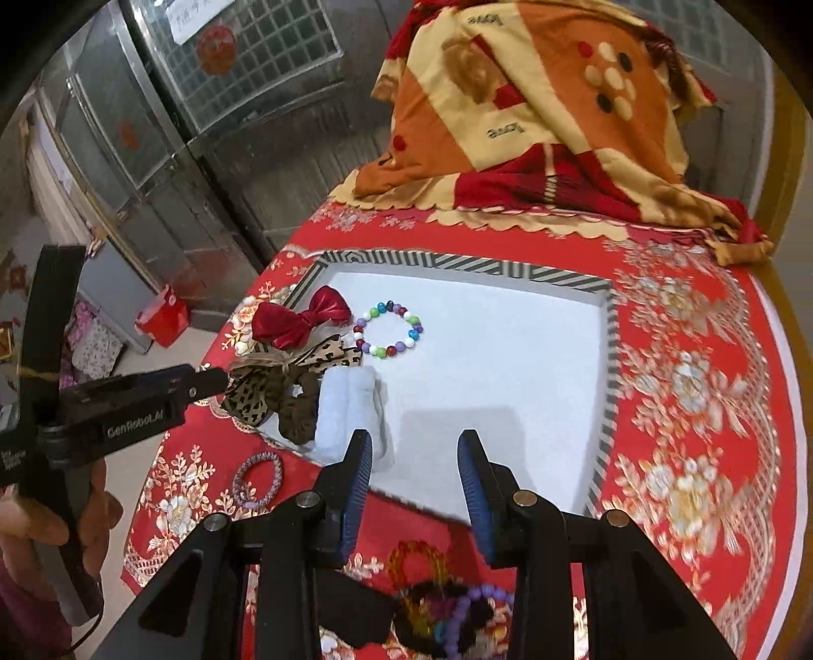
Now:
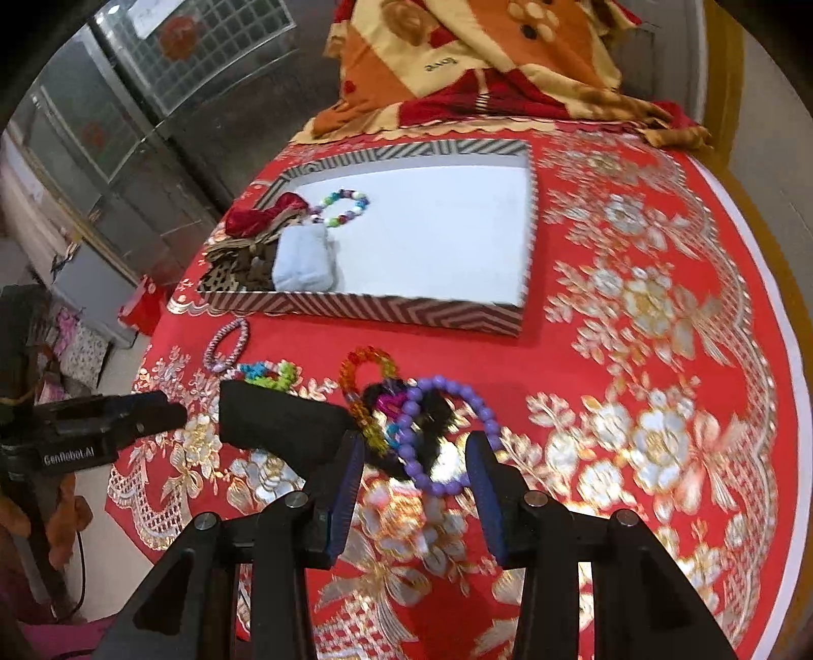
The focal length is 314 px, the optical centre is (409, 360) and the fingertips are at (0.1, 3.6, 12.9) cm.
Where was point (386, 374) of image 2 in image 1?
[437, 577]
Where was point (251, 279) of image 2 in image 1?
[285, 414]
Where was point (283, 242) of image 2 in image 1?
[325, 393]
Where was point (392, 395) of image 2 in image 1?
[441, 599]
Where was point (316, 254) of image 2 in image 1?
[366, 423]
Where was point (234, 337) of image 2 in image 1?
[266, 473]
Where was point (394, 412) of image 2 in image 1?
[443, 616]
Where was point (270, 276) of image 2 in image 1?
[311, 434]
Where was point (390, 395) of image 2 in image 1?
[440, 599]
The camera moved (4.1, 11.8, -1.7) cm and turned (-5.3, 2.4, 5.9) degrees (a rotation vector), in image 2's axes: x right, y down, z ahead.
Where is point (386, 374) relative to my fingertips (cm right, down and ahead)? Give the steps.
In image 1: (437, 577)
Lens distortion: too large to triangulate
Depth ≈ 20.9 cm
Right of the camera = (x - centre x) · depth / focal length = (386 - 409) · 20.9 / 314 = -1.5 cm
Down from the camera = (y - centre y) · depth / focal length = (374 - 360) · 20.9 / 314 = 0.9 cm
Offset = (right, down, depth) - fingertips = (-1.5, 0.9, 20.9) - (0.1, 3.6, 12.9) = (-1.6, -2.7, 8.0) cm
Between the fingers? no
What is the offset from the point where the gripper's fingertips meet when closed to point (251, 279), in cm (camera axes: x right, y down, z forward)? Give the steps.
In image 1: (285, 414)
Lens distortion: too large to triangulate
Depth ≈ 27.8 cm
Right of the camera ≈ -15.8 cm
Down from the camera ≈ -8.1 cm
Offset = (right, down, depth) - fingertips = (-15.8, -8.1, 27.8) - (0.1, 3.6, 12.9) = (-15.9, -11.7, 14.9) cm
Between the fingers? no
